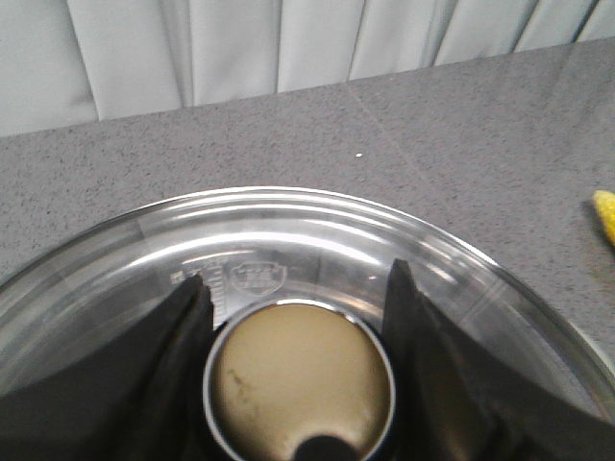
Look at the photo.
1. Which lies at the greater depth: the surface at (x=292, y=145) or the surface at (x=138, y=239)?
Of the two, the surface at (x=292, y=145) and the surface at (x=138, y=239), the farther is the surface at (x=292, y=145).
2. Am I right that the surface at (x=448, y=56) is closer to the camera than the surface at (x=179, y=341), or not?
No.
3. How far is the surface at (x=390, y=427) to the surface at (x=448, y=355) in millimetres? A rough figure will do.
The 3D distance between the surface at (x=390, y=427) and the surface at (x=448, y=355) comes to 18 mm.
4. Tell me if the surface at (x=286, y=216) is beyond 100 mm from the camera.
Yes.
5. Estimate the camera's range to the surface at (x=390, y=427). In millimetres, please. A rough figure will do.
The picture puts the surface at (x=390, y=427) at a depth of 90 mm.
